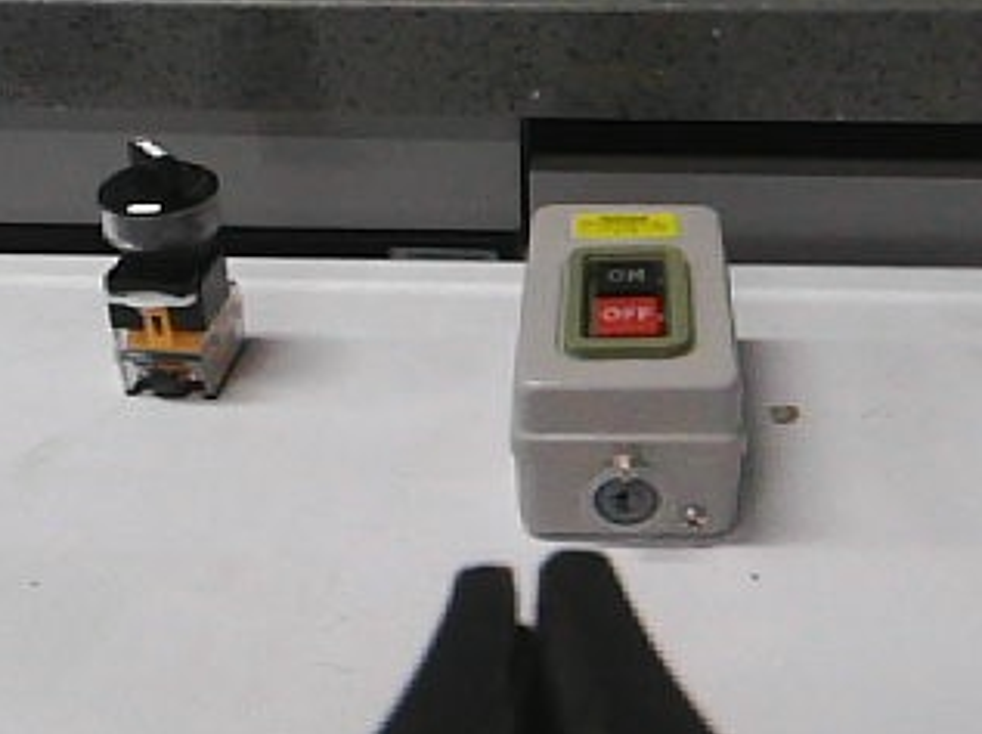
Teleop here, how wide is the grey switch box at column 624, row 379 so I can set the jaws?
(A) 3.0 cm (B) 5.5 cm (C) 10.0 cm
(B)
